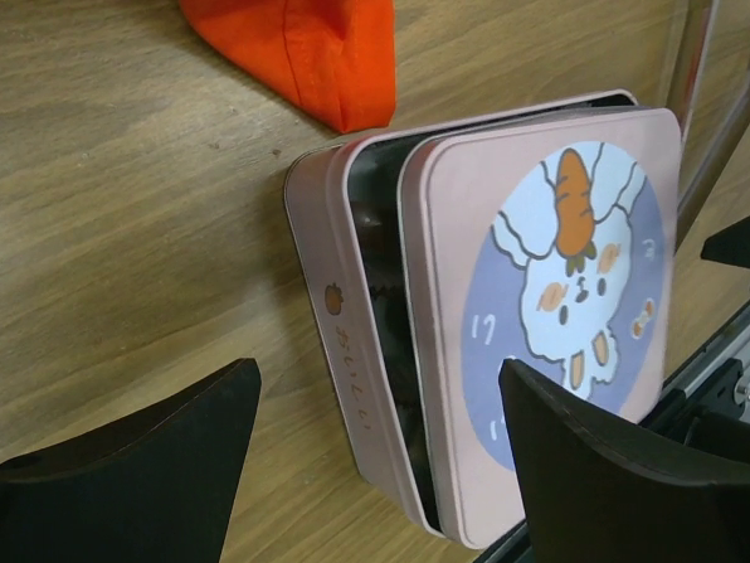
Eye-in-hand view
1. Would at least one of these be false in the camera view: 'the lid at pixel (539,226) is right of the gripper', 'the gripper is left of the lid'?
no
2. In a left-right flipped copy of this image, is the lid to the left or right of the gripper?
left
